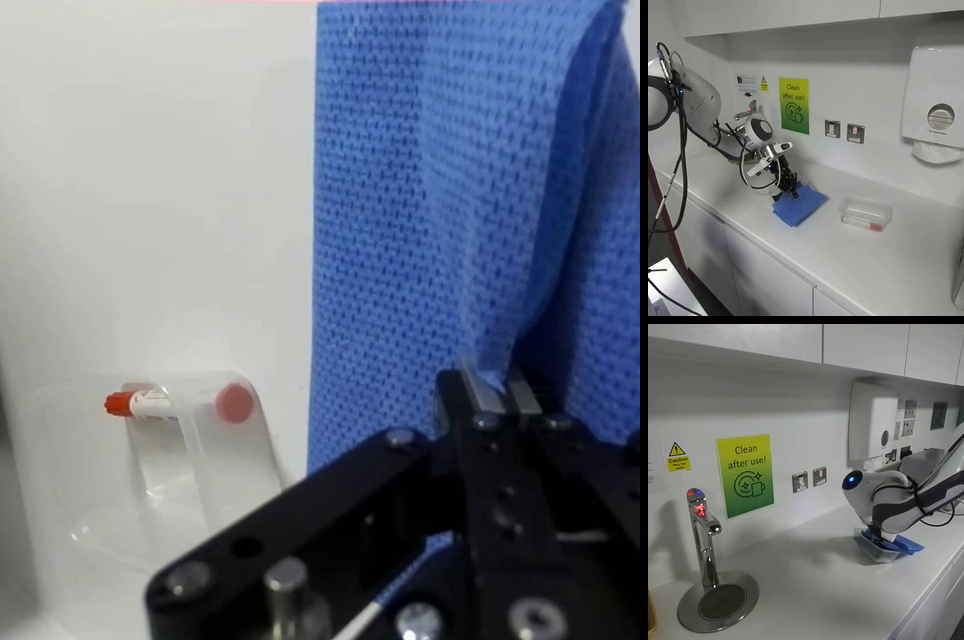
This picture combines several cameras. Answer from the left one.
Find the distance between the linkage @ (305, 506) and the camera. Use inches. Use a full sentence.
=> The depth of the linkage @ (305, 506) is 4.0 in.
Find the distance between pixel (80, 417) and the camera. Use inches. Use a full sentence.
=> The depth of pixel (80, 417) is 20.1 in.
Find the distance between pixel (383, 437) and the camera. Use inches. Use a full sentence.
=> The depth of pixel (383, 437) is 4.7 in.
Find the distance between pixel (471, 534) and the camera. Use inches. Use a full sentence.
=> The depth of pixel (471, 534) is 3.5 in.
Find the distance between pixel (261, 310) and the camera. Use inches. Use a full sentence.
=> The depth of pixel (261, 310) is 13.5 in.
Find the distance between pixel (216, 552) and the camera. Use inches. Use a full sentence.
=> The depth of pixel (216, 552) is 3.6 in.
